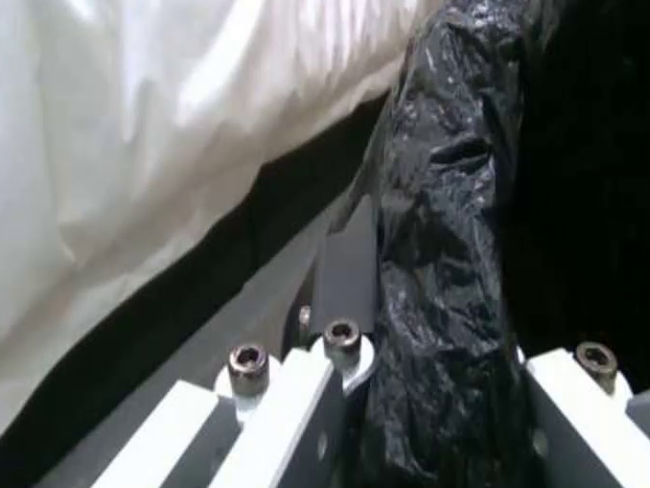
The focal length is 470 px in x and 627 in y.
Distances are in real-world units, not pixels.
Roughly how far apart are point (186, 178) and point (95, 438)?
173 mm

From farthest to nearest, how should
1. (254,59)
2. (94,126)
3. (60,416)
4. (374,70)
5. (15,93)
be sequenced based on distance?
(374,70)
(254,59)
(60,416)
(94,126)
(15,93)

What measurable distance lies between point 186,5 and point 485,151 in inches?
13.03

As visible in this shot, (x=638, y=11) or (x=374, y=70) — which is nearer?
(x=638, y=11)

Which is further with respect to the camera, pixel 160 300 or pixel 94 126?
pixel 160 300

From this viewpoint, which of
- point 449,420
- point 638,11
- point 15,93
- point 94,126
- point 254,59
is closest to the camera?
point 449,420

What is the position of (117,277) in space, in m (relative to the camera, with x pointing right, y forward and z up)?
(-0.157, 0.365, -0.019)

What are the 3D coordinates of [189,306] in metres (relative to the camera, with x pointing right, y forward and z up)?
(-0.132, 0.469, -0.045)

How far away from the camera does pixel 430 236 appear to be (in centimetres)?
10.2

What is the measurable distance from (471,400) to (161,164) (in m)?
0.32

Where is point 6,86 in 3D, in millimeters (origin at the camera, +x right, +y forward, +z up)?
(-178, 269, 66)

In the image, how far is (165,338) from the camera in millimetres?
447

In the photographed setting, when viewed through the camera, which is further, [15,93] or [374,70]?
[374,70]

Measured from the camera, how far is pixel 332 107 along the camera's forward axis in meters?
0.60

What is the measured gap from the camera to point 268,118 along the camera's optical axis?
459mm

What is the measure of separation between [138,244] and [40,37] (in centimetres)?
12.9

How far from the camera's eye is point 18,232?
0.911 feet

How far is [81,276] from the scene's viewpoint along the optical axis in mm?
333

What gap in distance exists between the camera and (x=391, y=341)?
97mm

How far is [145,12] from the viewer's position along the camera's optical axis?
343 millimetres

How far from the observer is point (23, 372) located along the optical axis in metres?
0.29

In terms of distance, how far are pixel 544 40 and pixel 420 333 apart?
7.5 cm

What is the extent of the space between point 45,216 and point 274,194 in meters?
0.30
